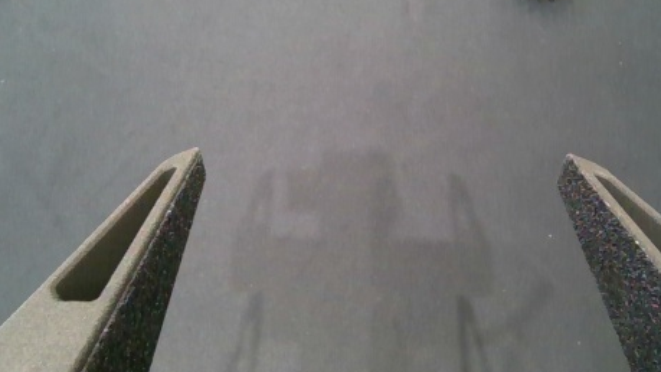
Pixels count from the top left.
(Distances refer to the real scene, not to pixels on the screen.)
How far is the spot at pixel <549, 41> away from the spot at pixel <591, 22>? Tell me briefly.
Somewhere around 34 mm.
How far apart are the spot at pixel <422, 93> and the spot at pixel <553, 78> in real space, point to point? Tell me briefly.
83 mm
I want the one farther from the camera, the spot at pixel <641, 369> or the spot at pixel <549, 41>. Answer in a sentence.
The more distant is the spot at pixel <549, 41>.
